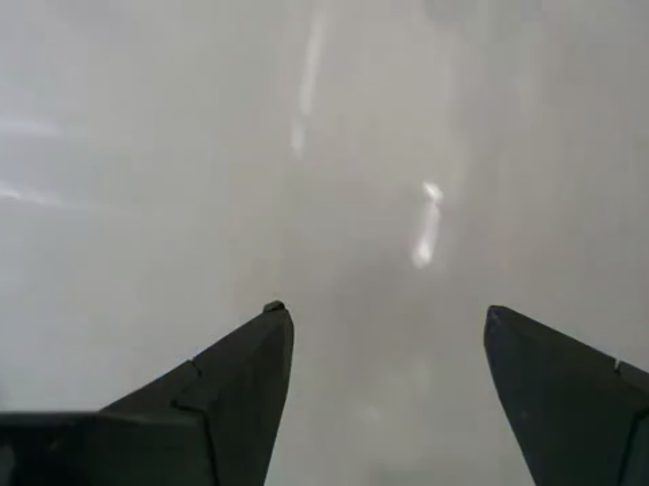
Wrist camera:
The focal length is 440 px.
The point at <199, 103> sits 0.22m from the camera.
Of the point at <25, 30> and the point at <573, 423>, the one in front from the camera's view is the point at <573, 423>.
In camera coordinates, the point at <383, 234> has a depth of 0.21m.
